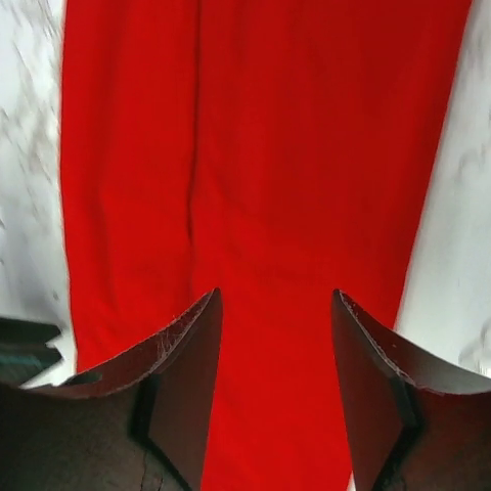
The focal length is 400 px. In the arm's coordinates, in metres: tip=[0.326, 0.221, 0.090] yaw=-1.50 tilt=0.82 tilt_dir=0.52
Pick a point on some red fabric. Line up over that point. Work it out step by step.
Red fabric: at (299, 138)
Where the gripper would land: (333, 266)
Error right in the image ≈ -0.017 m
Error up in the image ≈ 0.067 m
Image right, in the arm's axes = (cos(yaw), sin(yaw)) = (cos(-1.50), sin(-1.50)) = (0.071, -0.997)
Image up, in the arm's axes = (-sin(yaw), cos(yaw)) = (0.997, 0.071)
Move = error right × image right + error up × image up = -0.017 × (0.071, -0.997) + 0.067 × (0.997, 0.071) = (0.066, 0.022) m
Target = tip + move = (0.326, 0.221) + (0.066, 0.022) = (0.392, 0.243) m
Distance to move = √(0.066² + 0.022²) = 0.070 m
Lined up before the move (within 0.02 m)? 0.070 ≥ 0.02, so no
